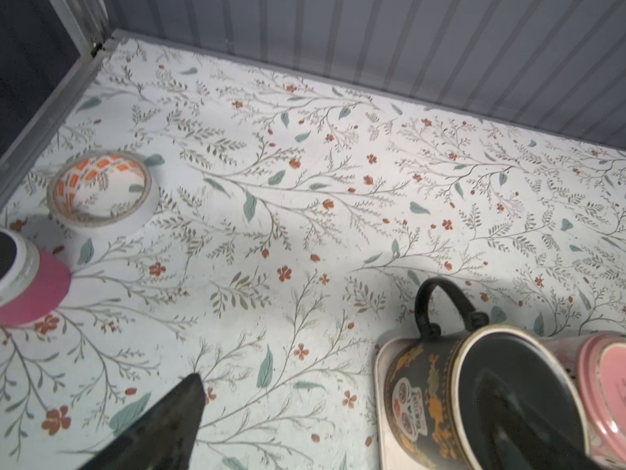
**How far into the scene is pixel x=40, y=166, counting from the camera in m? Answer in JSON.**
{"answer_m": 0.331}

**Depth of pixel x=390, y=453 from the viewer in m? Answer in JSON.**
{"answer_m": 0.243}

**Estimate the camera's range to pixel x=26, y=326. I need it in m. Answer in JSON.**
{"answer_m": 0.262}

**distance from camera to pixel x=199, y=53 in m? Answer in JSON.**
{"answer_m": 0.457}

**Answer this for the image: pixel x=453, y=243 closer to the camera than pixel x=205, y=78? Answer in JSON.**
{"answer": true}

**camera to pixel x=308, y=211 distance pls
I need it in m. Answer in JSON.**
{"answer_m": 0.351}

